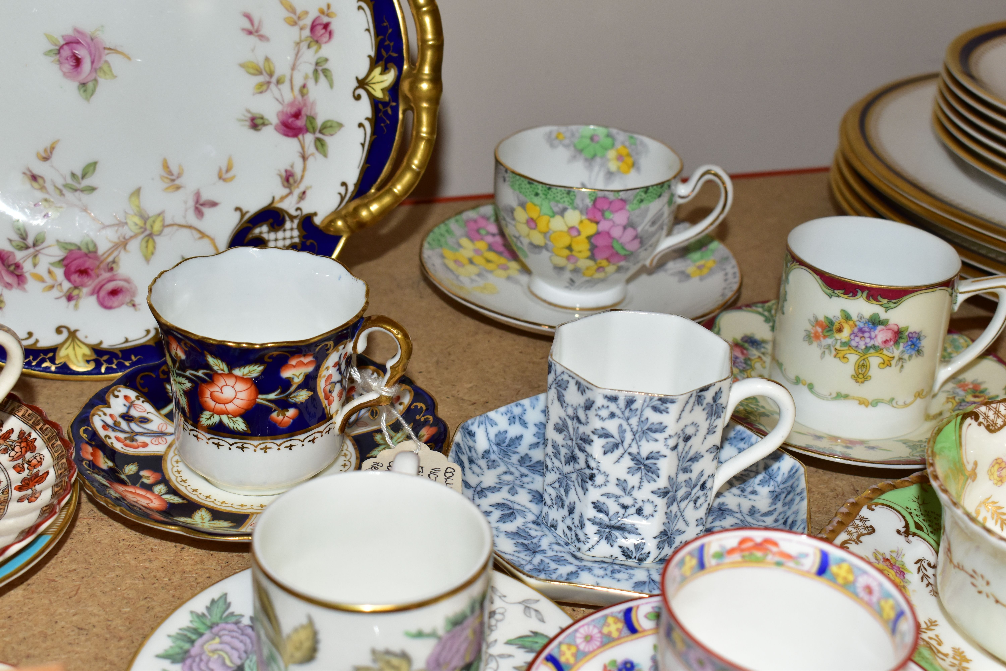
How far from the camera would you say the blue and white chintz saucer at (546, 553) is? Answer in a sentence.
The estimated depth of the blue and white chintz saucer at (546, 553) from the camera is 451 millimeters.
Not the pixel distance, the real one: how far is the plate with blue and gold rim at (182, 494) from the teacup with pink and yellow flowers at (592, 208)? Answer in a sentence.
The straight-line distance between the plate with blue and gold rim at (182, 494) and the teacup with pink and yellow flowers at (592, 208) is 196 millimeters.
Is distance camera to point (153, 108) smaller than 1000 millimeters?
yes
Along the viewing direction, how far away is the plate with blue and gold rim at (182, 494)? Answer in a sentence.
The plate with blue and gold rim at (182, 494) is at a depth of 468 millimeters.
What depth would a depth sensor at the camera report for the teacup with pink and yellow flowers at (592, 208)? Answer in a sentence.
In this image, the depth of the teacup with pink and yellow flowers at (592, 208) is roughly 562 millimeters.
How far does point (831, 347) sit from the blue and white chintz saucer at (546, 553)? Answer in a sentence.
The estimated distance from point (831, 347) to the blue and white chintz saucer at (546, 553) is 138 millimeters.
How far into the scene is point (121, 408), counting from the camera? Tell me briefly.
The scene depth at point (121, 408) is 496 millimeters.
